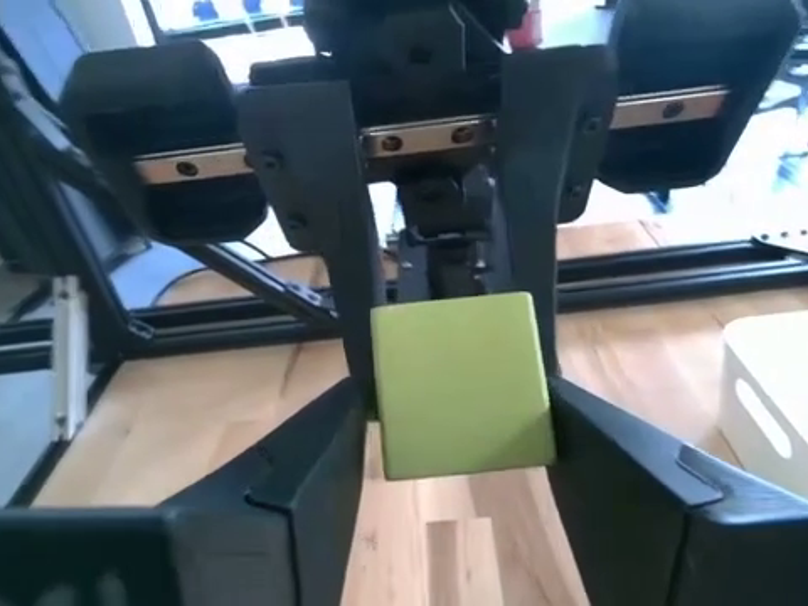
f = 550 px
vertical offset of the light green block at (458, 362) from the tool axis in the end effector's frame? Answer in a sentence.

The up/down offset of the light green block at (458, 362) from the tool axis, in the end effector's frame, is 10 mm up.

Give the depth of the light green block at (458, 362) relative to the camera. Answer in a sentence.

The image puts the light green block at (458, 362) at a depth of 100 mm.

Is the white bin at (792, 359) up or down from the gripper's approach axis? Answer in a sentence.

In the gripper's own frame, the vertical direction toward the white bin at (792, 359) is down.

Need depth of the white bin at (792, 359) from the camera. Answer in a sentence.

The distance from the camera to the white bin at (792, 359) is 385 mm.

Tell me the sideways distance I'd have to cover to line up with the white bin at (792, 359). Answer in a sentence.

The horizontal offset in the image from the tool tip to the white bin at (792, 359) is 263 mm right.

